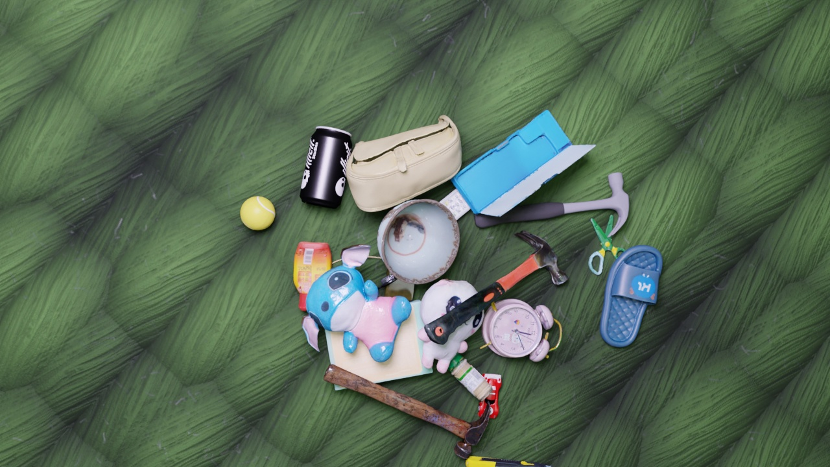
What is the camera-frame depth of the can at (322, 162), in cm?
114.6
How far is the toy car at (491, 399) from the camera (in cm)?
118.2
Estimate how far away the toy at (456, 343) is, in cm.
113.2
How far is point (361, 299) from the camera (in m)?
1.047
